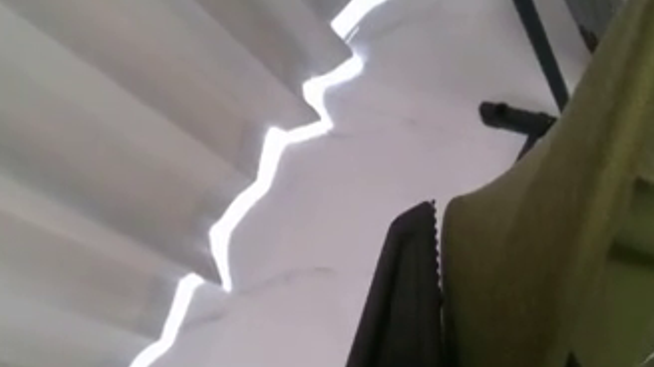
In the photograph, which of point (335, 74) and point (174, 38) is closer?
point (174, 38)

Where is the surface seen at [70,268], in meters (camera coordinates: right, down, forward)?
(-0.487, 0.166, 1.280)

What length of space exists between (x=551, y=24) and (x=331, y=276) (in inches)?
25.89

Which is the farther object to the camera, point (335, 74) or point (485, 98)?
point (335, 74)

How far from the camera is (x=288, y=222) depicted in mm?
1423

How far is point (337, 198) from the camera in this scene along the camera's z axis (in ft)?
4.549

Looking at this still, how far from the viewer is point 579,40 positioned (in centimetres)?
120.9

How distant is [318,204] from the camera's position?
4.606 feet

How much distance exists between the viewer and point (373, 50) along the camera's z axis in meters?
1.533

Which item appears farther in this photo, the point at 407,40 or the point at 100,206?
the point at 407,40

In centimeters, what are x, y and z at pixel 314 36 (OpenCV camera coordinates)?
(-2.3, -32.6, 149.9)

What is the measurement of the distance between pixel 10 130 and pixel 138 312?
47.7 cm

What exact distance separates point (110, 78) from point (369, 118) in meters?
0.532

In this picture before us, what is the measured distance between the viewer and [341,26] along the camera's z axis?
1563mm

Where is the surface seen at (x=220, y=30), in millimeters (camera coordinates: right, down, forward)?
(-203, -295, 1321)

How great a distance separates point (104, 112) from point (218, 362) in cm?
54.4

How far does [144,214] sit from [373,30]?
67.5 cm

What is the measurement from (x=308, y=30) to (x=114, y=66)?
0.448 metres

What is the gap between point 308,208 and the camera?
1.414m

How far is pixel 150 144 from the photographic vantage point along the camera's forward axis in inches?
51.88

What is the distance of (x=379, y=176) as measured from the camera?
1352mm
